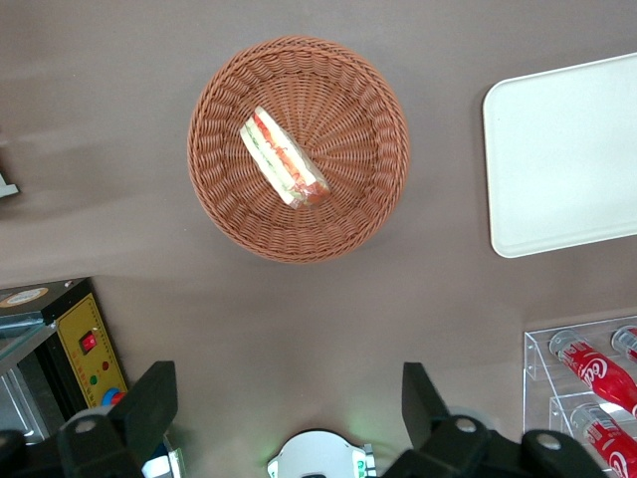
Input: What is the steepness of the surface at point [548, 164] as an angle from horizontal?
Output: 1 degree
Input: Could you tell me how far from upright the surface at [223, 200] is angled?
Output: 32 degrees
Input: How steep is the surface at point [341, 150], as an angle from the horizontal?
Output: 4 degrees
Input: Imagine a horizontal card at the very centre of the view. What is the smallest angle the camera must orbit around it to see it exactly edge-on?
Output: 73 degrees
